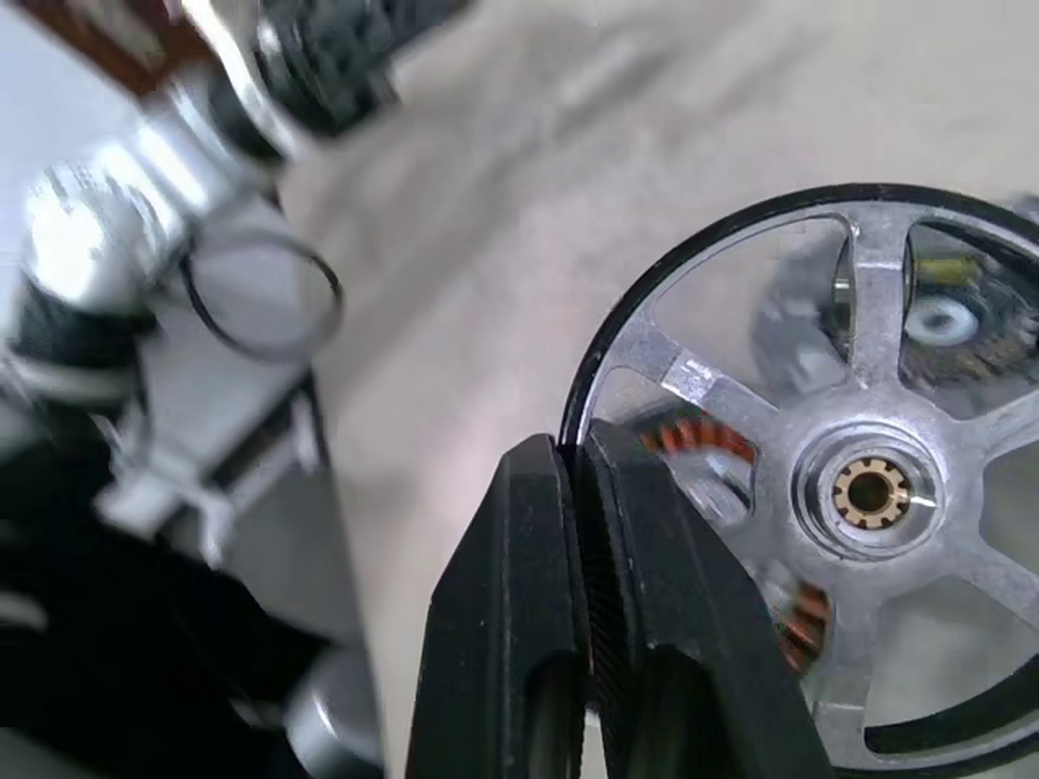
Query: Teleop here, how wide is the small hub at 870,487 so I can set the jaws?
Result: I'd say 1.1 cm.
